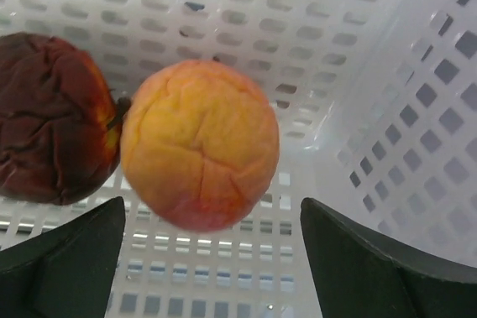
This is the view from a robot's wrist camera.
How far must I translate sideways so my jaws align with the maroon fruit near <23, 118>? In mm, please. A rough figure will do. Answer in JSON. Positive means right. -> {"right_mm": -61}
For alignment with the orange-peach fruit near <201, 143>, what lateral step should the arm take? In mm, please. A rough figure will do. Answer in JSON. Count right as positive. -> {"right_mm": -3}
